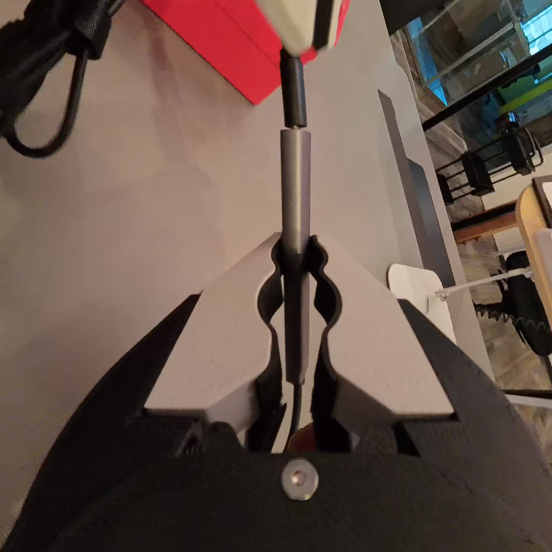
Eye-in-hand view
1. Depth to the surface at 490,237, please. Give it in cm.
Its depth is about 340.7 cm.
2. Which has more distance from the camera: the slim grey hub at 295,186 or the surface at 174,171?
The surface at 174,171, I'd say.
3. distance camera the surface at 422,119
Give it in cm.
289.0 cm, roughly.
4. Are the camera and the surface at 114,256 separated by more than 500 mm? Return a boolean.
false
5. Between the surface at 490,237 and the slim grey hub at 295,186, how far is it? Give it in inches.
About 164.0 in.
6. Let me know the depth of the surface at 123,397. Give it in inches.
The depth is 2.7 in.
